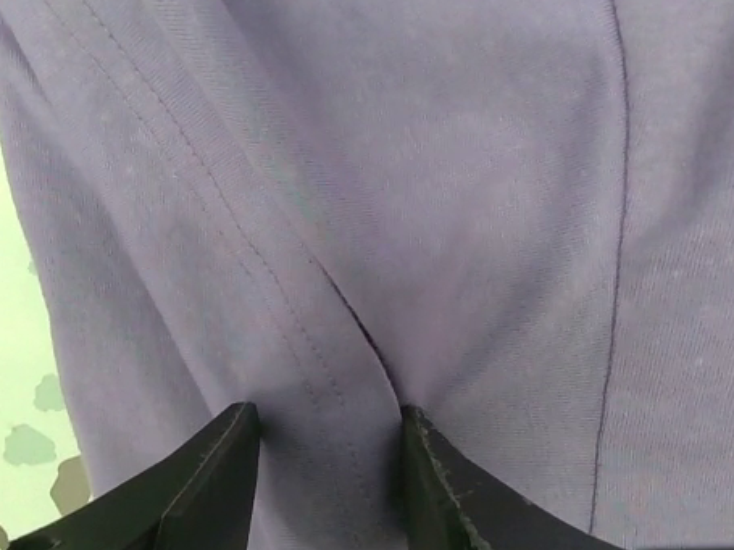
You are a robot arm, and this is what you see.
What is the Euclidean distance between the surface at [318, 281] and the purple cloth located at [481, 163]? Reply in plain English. The distance separating the surface at [318, 281] and the purple cloth located at [481, 163] is roughly 0.042 meters.
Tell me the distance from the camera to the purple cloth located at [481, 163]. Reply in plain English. Looking through the camera, the purple cloth located at [481, 163] is about 0.130 meters away.
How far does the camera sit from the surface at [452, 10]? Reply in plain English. From where the picture was taken, the surface at [452, 10] is about 0.121 meters away.
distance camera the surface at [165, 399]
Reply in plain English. Measured from the camera, the surface at [165, 399] is 0.155 meters away.
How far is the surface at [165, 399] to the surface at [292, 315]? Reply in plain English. The 3D distance between the surface at [165, 399] and the surface at [292, 315] comes to 0.044 meters.
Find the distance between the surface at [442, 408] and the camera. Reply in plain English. Looking through the camera, the surface at [442, 408] is about 0.147 meters away.
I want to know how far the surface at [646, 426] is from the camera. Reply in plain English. The picture puts the surface at [646, 426] at a depth of 0.140 meters.
